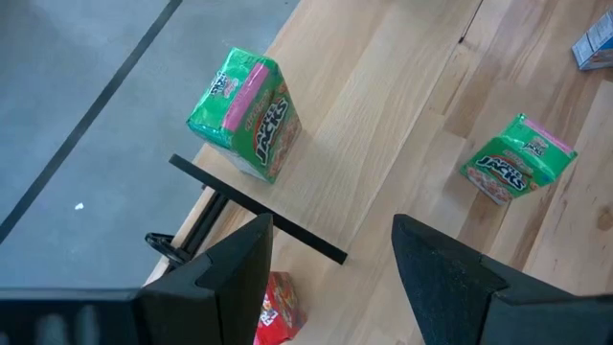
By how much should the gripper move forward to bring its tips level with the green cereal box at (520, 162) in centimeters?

22.6 cm

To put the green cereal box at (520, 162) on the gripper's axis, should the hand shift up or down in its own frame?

down

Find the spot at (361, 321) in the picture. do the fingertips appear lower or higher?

higher

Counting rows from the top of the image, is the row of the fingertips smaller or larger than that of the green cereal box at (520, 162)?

larger

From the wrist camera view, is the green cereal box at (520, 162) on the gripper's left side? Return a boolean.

false

